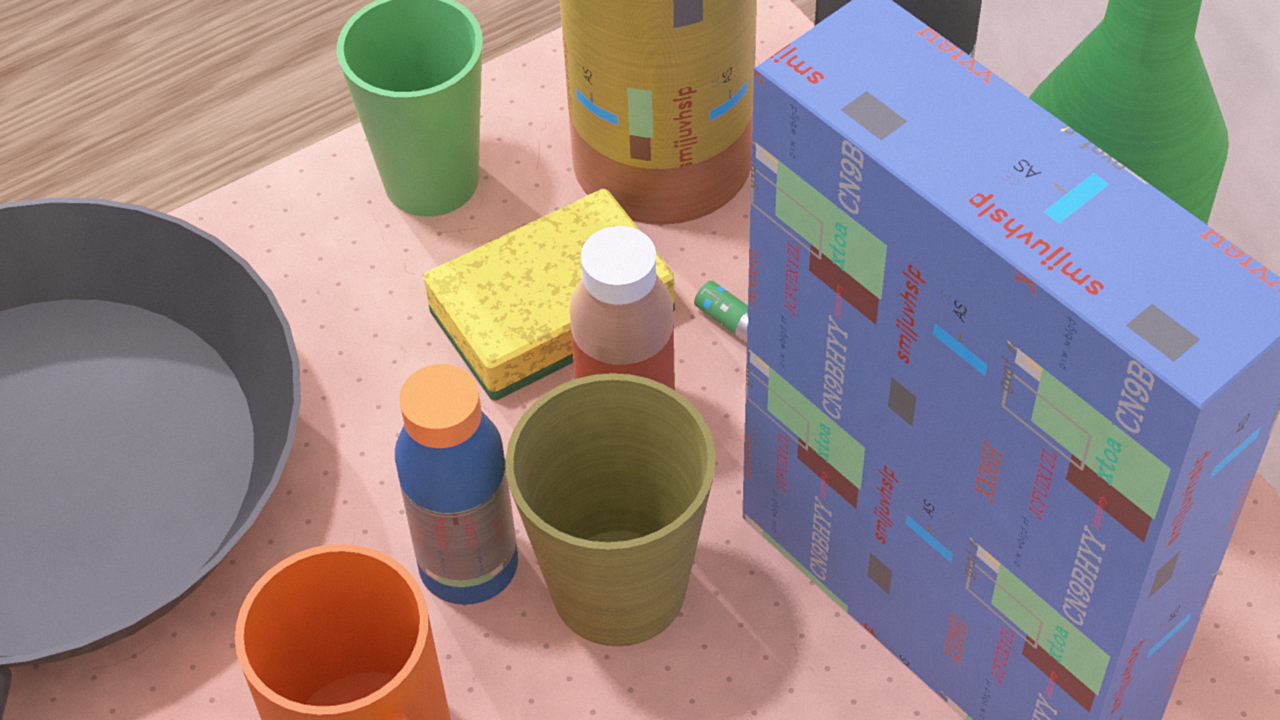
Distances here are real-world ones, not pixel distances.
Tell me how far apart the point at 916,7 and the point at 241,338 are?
331 millimetres

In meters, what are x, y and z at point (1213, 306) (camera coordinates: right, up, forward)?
(0.168, 0.016, 0.622)

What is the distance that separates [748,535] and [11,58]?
5.449 ft

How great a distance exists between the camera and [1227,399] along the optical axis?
615 mm

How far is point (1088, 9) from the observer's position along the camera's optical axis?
1196 millimetres

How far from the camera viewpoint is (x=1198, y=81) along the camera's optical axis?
745mm

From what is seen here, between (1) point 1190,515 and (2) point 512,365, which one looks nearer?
(1) point 1190,515

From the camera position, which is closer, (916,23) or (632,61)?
(916,23)

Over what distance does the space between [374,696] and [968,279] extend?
0.854 ft

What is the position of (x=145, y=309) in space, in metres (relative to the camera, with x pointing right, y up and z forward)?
(-0.228, 0.023, 0.977)

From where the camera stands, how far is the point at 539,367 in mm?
944

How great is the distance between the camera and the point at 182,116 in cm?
227.5

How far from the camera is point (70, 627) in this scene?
2.883ft

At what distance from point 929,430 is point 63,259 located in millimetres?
443

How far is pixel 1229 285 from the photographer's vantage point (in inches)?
24.67

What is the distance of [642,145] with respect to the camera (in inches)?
37.80

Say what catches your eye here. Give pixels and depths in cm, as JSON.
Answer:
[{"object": "bottle", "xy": [455, 487], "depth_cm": 81.5}, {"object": "sponge", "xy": [522, 295], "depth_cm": 94.6}]

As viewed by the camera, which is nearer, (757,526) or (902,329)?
(902,329)
